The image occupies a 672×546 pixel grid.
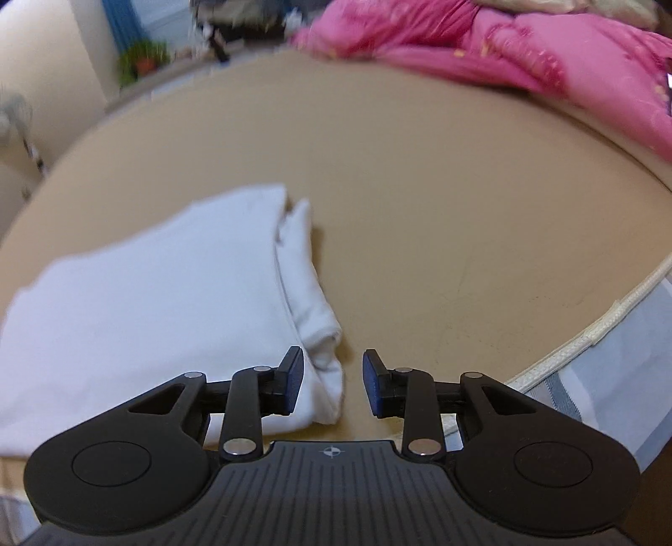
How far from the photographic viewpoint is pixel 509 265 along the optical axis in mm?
265

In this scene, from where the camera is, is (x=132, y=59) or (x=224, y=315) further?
(x=132, y=59)

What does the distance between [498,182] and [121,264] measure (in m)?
0.486

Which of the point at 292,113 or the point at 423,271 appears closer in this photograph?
the point at 423,271

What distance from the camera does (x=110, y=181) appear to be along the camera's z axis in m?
0.553

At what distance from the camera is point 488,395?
0.267ft

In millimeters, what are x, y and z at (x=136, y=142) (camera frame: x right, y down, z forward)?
(-545, -383, 683)

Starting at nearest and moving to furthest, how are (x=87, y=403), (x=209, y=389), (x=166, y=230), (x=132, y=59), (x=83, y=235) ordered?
(x=209, y=389)
(x=87, y=403)
(x=166, y=230)
(x=83, y=235)
(x=132, y=59)

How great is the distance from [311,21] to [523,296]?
2109mm

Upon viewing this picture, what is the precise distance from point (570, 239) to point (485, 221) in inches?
4.10

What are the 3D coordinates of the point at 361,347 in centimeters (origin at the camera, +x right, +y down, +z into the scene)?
(2.1, 5.1, 23.9)

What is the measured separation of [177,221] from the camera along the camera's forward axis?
360mm

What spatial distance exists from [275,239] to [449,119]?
0.391 meters

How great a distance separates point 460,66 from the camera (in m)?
0.583

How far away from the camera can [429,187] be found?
1.151ft

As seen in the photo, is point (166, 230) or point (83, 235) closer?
point (166, 230)

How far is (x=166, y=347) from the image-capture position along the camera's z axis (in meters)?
0.253

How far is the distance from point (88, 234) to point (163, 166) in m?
0.197

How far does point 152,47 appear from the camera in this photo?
1.494 metres

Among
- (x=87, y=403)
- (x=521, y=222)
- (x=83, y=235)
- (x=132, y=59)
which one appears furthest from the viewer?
(x=132, y=59)

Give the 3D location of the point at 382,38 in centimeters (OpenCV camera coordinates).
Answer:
(14.1, -70.7, 71.3)

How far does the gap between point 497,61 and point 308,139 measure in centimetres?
50.8

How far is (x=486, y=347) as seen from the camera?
0.221m
